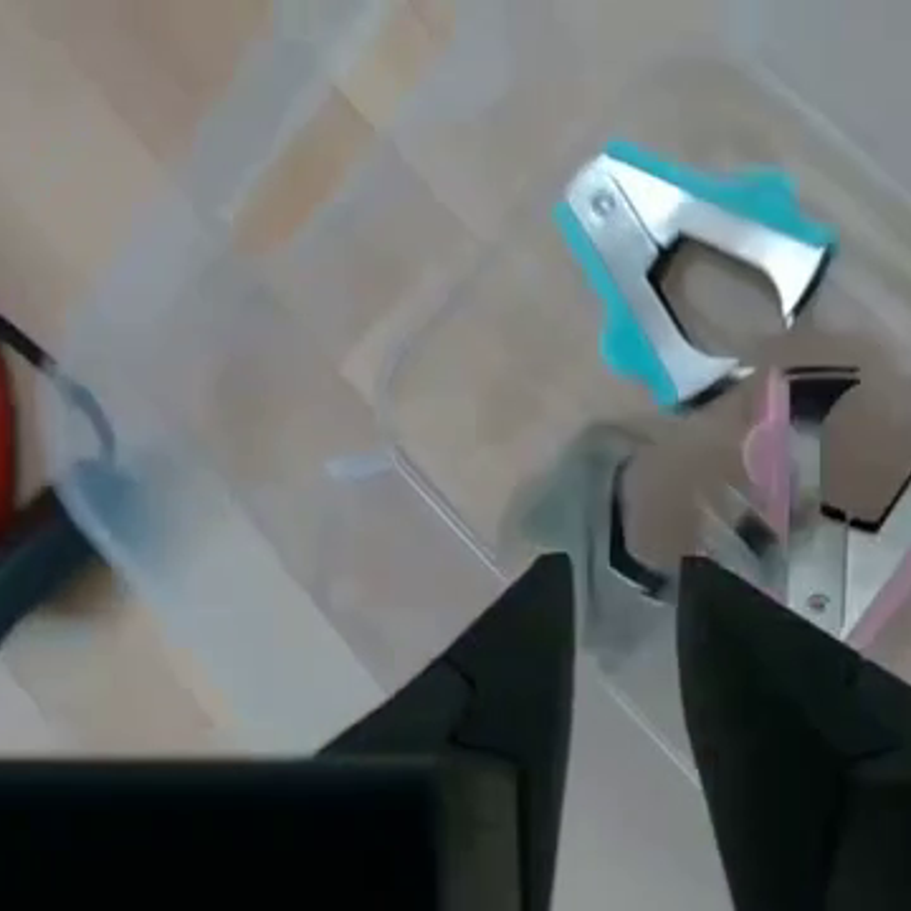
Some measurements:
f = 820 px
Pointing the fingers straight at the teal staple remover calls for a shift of 0.6 centimetres right and 4.5 centimetres up.
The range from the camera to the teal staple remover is 16.2 centimetres.
